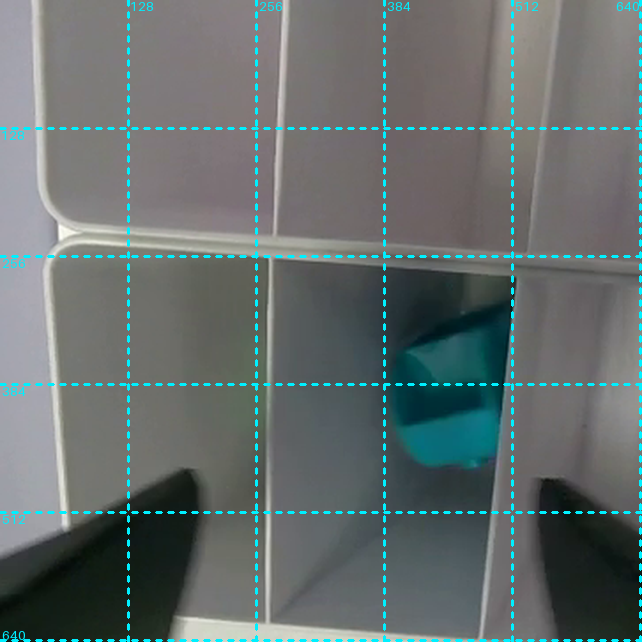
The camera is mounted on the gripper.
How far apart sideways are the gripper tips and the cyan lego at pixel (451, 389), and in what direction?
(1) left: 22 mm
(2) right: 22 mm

(2) right: 22 mm

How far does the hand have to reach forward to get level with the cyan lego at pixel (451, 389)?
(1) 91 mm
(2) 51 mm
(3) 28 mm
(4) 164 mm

(2) 51 mm

